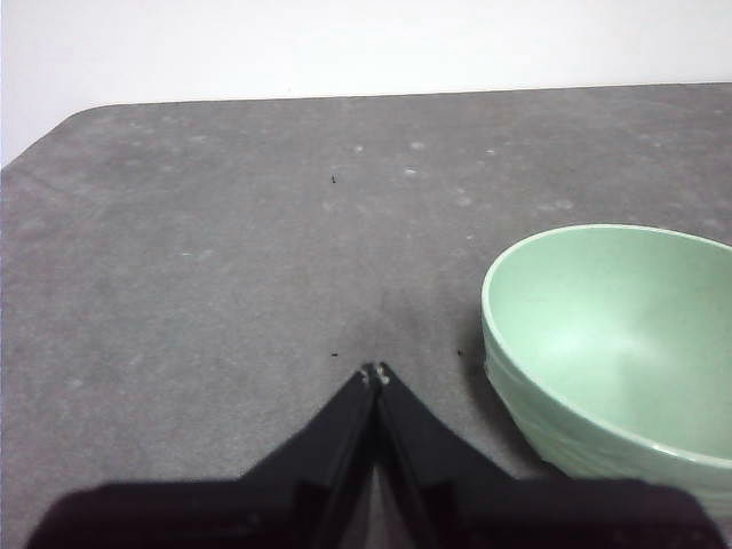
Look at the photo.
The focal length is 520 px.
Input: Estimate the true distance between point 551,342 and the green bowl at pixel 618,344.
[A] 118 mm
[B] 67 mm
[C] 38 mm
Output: C
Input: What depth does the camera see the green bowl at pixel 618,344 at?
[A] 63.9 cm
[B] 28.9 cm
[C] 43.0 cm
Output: B
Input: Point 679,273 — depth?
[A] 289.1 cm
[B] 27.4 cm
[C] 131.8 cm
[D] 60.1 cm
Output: B
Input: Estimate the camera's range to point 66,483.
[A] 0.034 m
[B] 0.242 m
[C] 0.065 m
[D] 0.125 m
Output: B
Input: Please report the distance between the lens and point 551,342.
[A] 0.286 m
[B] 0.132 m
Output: A
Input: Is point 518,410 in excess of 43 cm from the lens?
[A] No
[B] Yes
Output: A
